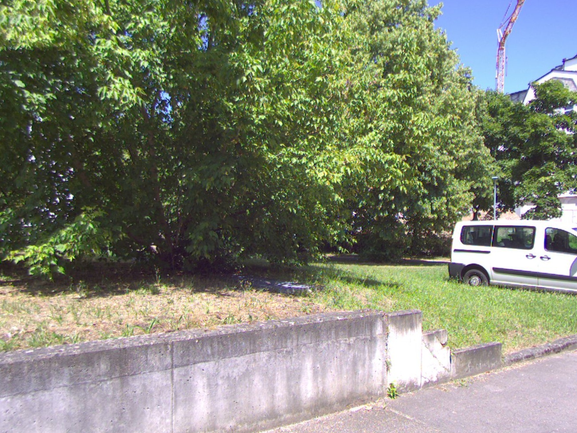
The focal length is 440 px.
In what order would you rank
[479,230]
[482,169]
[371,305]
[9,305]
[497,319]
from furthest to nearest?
1. [482,169]
2. [479,230]
3. [497,319]
4. [371,305]
5. [9,305]

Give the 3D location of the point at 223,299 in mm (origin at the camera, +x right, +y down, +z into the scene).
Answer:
(-696, 848, 4567)

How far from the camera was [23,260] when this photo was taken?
14.8ft

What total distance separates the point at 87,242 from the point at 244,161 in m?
2.13

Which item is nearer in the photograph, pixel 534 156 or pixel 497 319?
pixel 497 319

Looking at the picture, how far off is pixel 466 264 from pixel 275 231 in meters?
6.91

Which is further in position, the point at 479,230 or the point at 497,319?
the point at 479,230

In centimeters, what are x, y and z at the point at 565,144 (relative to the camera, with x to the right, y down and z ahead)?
(1546, -383, 2580)

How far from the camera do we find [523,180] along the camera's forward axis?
25.8 meters

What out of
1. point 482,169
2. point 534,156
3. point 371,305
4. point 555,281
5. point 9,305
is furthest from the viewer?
point 534,156

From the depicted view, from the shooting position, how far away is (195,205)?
18.1ft

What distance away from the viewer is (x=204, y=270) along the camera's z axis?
7.31 meters

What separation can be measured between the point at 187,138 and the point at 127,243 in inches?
72.0

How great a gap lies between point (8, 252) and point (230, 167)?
3016 millimetres

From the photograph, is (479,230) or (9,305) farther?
(479,230)

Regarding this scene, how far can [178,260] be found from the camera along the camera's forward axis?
6.74 metres

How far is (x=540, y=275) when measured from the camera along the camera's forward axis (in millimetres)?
11049

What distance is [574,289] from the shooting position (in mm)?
10553

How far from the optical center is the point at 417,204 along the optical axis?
19502 millimetres

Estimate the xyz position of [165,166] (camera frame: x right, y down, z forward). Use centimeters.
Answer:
(-178, -69, 622)

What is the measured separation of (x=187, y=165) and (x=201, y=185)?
695 millimetres

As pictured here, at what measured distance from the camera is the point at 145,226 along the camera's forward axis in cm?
638

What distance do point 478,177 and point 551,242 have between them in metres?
15.6
